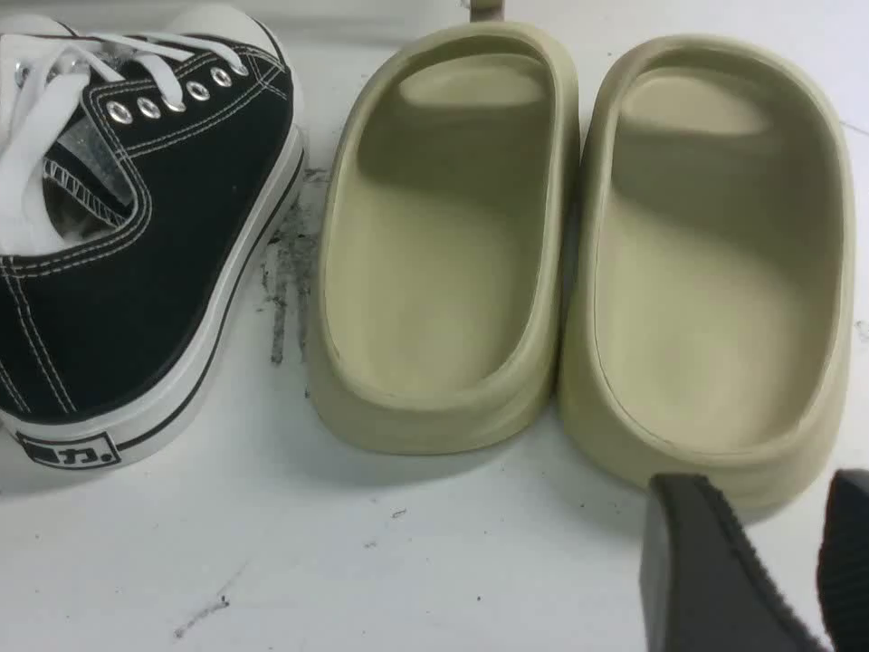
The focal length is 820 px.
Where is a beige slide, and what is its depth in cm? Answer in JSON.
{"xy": [708, 273], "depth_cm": 30.5}
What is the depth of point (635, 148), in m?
0.332
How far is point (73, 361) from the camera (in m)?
0.249
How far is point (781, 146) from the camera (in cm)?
31.7
